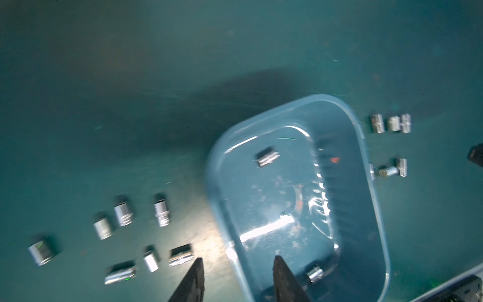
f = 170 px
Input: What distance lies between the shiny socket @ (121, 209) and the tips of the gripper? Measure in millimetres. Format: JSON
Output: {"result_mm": 145}
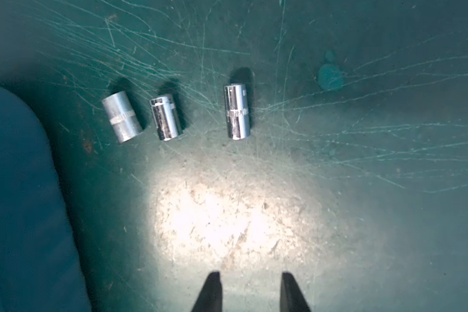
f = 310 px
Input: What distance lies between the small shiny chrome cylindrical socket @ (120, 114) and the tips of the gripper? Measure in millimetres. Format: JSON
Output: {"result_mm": 107}
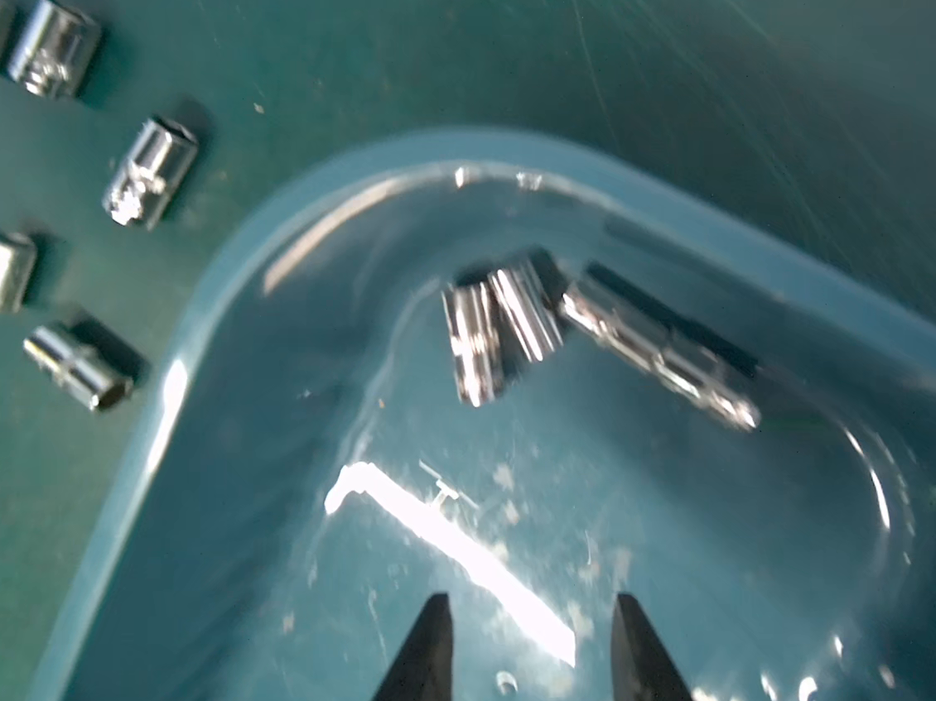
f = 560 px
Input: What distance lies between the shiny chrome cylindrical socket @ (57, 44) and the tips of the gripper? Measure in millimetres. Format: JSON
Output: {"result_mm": 174}
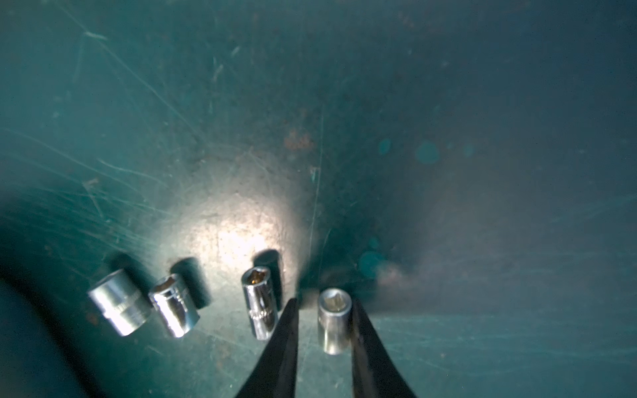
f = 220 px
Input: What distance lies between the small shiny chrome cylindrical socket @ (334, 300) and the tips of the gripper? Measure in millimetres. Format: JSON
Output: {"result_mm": 15}
